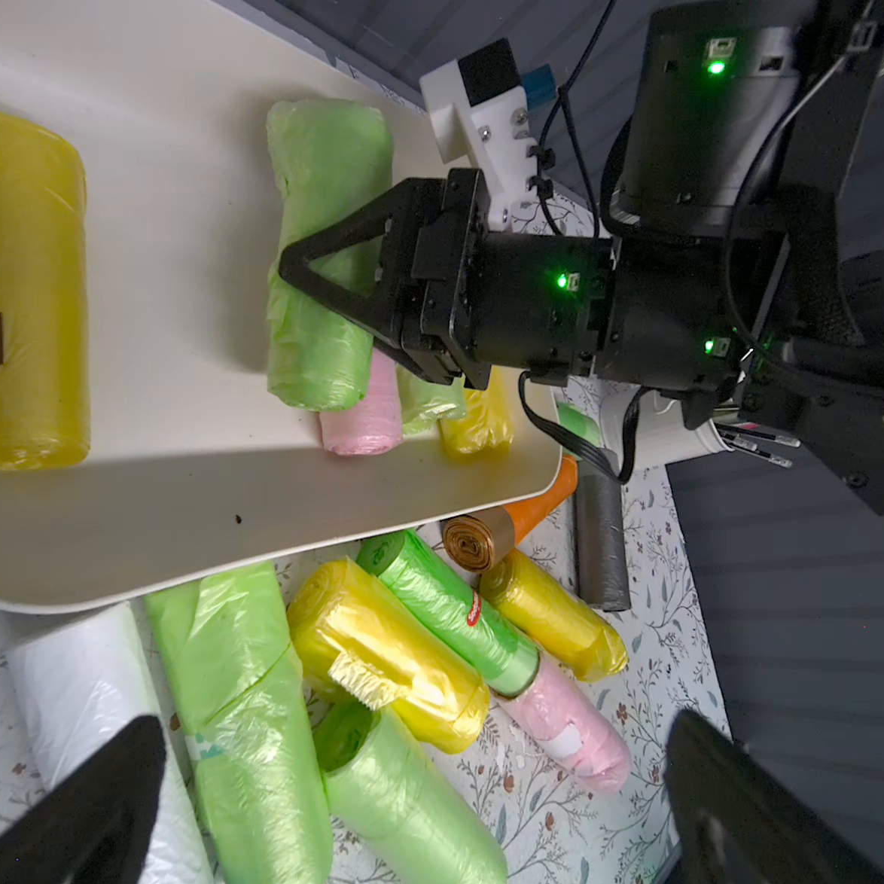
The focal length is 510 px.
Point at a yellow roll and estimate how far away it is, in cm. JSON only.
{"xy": [17, 288], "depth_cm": 19.1}
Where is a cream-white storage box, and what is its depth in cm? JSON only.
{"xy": [173, 273], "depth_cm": 27.8}
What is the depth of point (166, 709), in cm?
23.2
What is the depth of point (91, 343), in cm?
24.3
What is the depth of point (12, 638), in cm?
20.4
